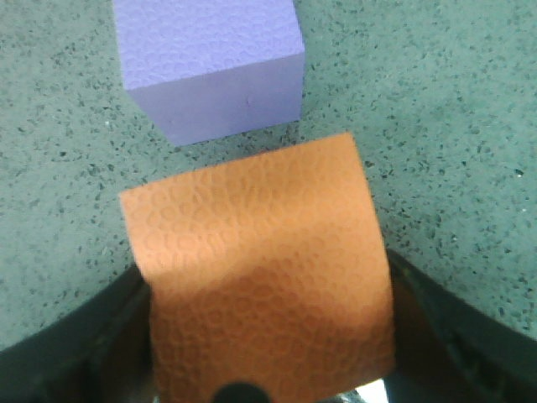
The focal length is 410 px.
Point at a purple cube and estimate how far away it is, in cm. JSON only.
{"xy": [213, 67], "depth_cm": 13.6}
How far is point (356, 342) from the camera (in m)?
0.095
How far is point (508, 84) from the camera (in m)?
0.193
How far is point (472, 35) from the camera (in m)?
0.200
